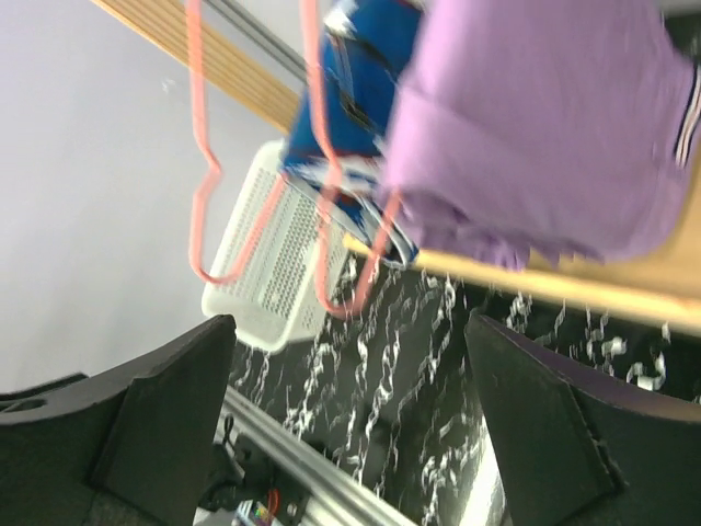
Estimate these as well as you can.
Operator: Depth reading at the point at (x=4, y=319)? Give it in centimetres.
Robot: The camera depth at the point at (x=4, y=319) is 67.5 centimeters.
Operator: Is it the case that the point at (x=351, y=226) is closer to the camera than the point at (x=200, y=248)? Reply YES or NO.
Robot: YES
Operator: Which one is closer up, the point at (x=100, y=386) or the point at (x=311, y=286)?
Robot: Measured from the camera, the closer of the point at (x=100, y=386) and the point at (x=311, y=286) is the point at (x=100, y=386).
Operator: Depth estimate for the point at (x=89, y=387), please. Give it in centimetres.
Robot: The point at (x=89, y=387) sits 8.3 centimeters from the camera.
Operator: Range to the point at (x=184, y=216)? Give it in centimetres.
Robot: The z-distance from the camera to the point at (x=184, y=216) is 84.6 centimeters.
